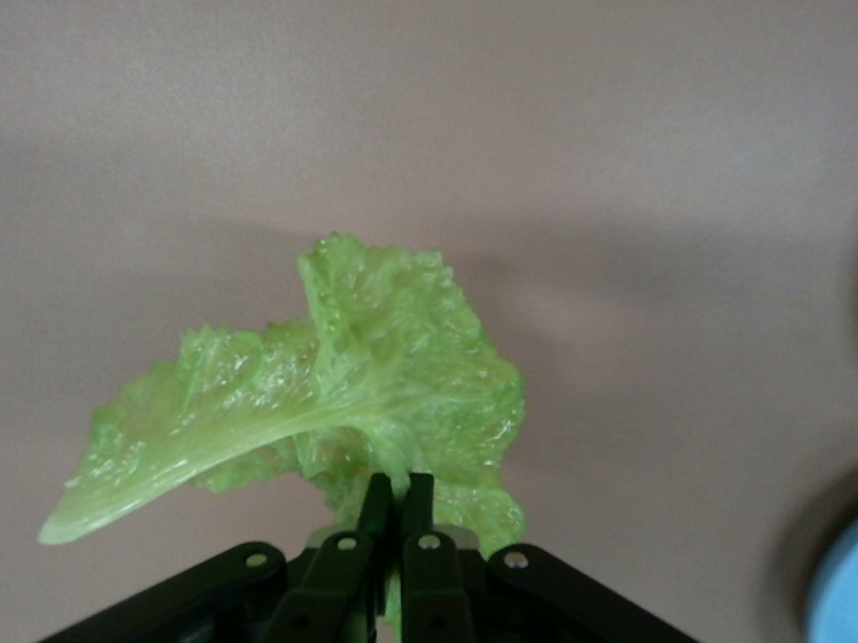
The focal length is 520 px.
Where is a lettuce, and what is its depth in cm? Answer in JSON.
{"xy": [389, 381], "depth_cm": 16.2}
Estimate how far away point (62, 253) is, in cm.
24.8
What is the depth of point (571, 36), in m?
0.225
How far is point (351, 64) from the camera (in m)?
0.227
